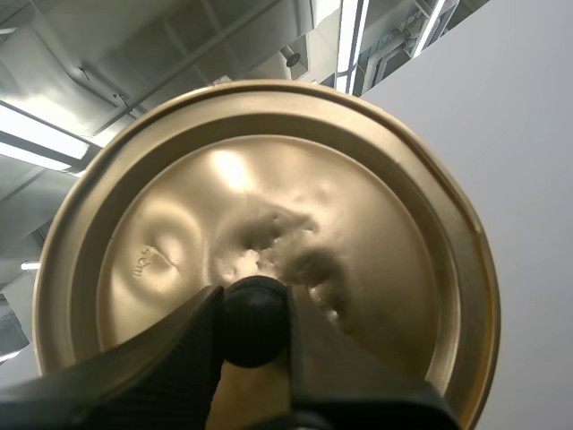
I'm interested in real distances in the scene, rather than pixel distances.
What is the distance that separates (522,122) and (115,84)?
1.768m

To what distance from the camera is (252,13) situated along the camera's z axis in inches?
66.05

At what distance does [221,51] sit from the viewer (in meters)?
1.791

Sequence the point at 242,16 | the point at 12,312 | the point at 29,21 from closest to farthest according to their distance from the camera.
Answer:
1. the point at 29,21
2. the point at 242,16
3. the point at 12,312

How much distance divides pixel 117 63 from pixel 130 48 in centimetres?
9.2

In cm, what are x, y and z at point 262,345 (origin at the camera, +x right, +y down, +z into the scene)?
(-1.0, 4.5, 11.7)

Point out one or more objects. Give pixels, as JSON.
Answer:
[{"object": "lid", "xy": [358, 224]}]

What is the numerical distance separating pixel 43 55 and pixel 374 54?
2.429m

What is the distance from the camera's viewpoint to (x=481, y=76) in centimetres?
37.7

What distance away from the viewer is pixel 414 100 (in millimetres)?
384

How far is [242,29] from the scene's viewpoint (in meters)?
1.731

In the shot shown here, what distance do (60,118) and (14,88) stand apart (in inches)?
9.23

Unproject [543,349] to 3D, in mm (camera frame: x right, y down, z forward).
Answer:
(243, 133, 334)

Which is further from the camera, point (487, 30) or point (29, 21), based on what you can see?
point (29, 21)

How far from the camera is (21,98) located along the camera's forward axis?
1.497 meters

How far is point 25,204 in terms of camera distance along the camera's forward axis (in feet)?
7.256

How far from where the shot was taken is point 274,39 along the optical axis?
188.0 centimetres
